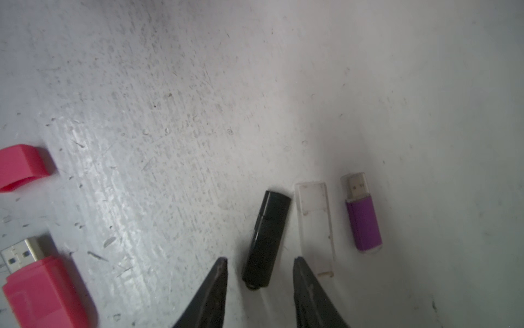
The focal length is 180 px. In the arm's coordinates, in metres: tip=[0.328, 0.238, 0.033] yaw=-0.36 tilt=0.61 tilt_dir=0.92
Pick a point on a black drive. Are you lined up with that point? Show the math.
Black drive: pixel (267, 239)
Where the gripper would land if it went straight down: (257, 258)
Offset right in the image ~ 0.005 m
Offset up in the image ~ 0.010 m
Image right, in the arm's axes = (cos(yaw), sin(yaw)) = (cos(-0.36), sin(-0.36)) = (0.936, -0.352)
Image up, in the arm's axes = (-sin(yaw), cos(yaw)) = (0.352, 0.936)
Move = offset right * image right + offset up * image up = 0.005 * (0.936, -0.352) + 0.010 * (0.352, 0.936) = (0.008, 0.008) m
New position = tip + move = (0.328, 0.238) + (0.008, 0.008) = (0.336, 0.246) m
Distance to move = sqrt(0.008**2 + 0.008**2) = 0.011 m
Lined up (within 0.02 m)? 0.011 < 0.02, so yes
